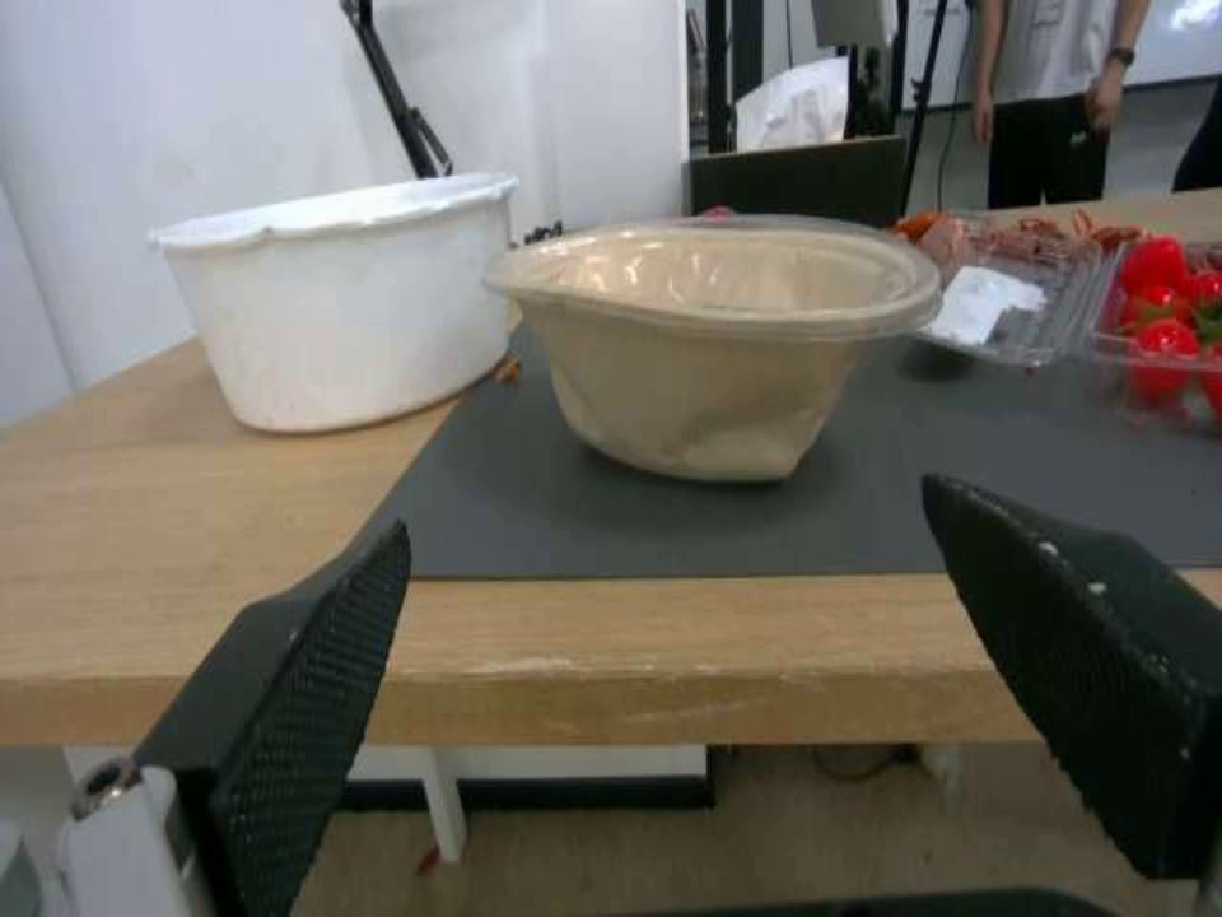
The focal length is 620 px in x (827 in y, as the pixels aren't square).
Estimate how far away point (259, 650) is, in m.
0.08
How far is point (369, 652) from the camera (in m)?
0.10
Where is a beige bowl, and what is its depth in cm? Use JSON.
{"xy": [702, 339], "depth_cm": 21.9}
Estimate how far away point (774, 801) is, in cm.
109.0
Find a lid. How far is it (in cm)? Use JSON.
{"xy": [736, 275], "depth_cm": 32.5}
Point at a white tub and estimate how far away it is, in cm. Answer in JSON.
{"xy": [341, 307], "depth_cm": 33.3}
